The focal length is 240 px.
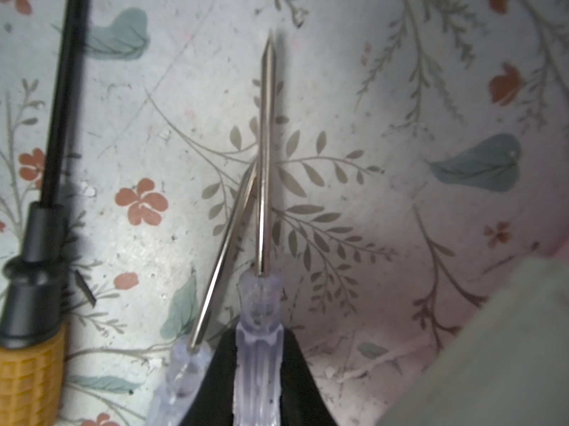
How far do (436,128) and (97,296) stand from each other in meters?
0.136

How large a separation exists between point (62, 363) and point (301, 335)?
92 mm

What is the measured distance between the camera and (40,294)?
7.2 cm

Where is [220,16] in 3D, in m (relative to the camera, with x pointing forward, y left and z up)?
(0.071, 0.020, 0.057)

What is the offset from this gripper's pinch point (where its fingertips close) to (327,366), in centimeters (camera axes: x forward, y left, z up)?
(0.9, -2.9, -1.2)

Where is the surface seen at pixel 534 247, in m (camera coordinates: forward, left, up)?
(0.103, -0.095, -0.012)

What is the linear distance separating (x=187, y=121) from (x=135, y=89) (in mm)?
19

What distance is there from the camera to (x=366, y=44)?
0.259ft

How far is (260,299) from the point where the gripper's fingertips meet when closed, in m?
0.019

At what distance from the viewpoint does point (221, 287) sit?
0.295ft

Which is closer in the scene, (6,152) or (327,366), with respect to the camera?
(6,152)

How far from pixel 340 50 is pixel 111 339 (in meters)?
0.130

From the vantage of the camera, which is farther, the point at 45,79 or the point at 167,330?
the point at 167,330

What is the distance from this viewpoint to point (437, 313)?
10.5 centimetres

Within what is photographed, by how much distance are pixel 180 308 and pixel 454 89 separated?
0.122 m

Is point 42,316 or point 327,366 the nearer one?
point 42,316

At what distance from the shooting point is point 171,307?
0.293 feet

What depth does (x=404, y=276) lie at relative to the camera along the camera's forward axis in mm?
99

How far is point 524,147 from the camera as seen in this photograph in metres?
0.094

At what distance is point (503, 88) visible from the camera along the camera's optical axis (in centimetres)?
8.8

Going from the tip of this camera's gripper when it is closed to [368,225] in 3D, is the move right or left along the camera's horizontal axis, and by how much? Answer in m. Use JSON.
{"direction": "right", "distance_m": 0.042}

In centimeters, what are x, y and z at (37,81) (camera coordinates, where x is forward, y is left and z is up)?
(6.7, 7.9, 3.9)

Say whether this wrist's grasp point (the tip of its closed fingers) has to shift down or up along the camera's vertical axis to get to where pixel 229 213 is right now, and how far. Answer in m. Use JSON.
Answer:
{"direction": "up", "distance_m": 0.048}

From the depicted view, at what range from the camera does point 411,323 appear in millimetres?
104

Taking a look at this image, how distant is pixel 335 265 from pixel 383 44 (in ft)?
0.236
